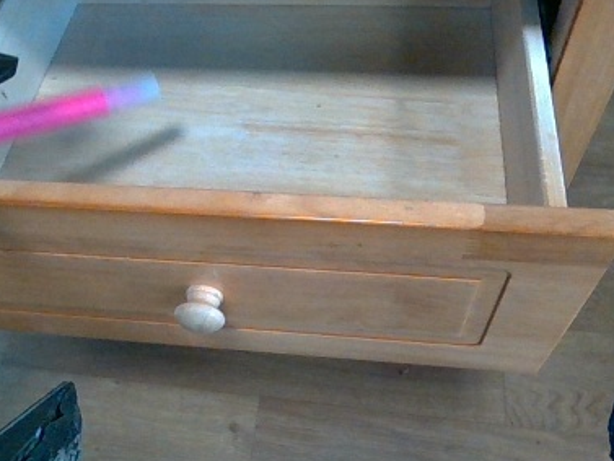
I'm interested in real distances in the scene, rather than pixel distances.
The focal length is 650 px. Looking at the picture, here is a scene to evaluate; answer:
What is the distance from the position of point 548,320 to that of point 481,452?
34.2 cm

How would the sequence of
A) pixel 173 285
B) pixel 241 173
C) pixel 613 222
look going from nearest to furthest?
pixel 613 222
pixel 173 285
pixel 241 173

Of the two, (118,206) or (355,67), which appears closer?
(118,206)

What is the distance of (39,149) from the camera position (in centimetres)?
44.0

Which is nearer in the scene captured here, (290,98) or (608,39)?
(608,39)

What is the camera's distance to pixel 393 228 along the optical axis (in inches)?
10.47

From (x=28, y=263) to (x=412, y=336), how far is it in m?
0.201

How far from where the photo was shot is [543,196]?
32.2 centimetres

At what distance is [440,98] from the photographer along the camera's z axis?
448 millimetres

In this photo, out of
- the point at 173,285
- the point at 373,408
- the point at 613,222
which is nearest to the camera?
the point at 613,222

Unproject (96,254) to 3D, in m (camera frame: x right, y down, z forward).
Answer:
(-0.101, 0.012, 0.307)

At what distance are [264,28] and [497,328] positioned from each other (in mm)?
294

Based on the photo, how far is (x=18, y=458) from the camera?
77mm

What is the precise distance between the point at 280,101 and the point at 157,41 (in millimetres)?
117

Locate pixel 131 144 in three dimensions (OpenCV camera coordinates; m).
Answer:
(-0.120, -0.059, 0.439)

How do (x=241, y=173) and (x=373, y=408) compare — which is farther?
(x=373, y=408)

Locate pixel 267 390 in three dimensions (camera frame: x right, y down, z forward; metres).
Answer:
(-0.040, 0.162, 0.652)

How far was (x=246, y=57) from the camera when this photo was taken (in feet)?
1.576

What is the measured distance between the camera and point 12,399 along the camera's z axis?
657mm

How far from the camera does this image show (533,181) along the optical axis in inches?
13.39

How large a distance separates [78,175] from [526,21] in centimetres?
29.5

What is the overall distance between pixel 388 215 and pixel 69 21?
36.6 centimetres

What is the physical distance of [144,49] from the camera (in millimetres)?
490
